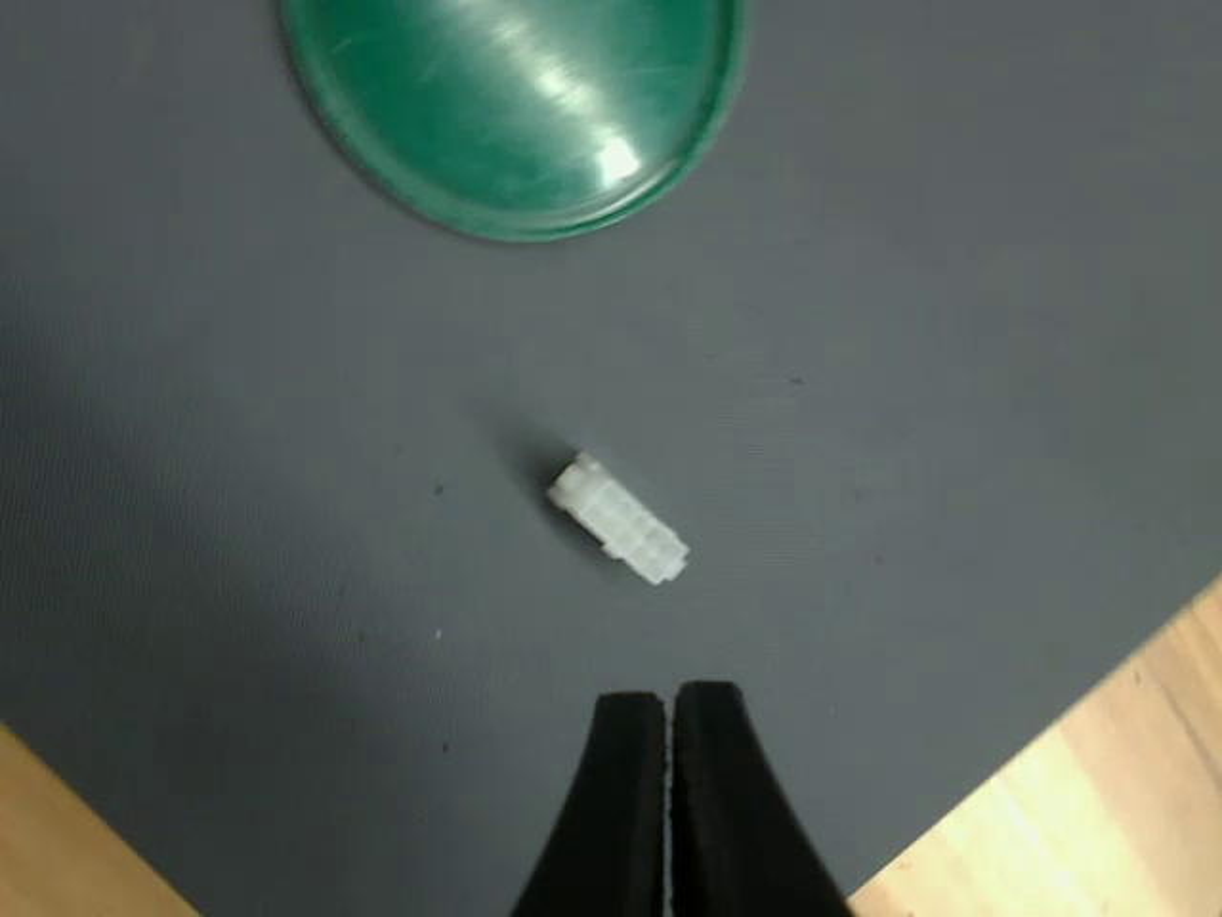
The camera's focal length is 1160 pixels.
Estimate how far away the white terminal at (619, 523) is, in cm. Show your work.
True size ≈ 1.2 cm
Edges: (601, 543), (639, 503)
Apparent size = √((639 − 601)² + (543 − 503)²) = 55 px
Distance = focal length × true size / apparent size = 1160 × 1.2 / 55 = 25.3 cm
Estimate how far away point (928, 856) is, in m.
0.28
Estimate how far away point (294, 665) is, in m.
0.23
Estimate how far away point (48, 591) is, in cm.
21.9
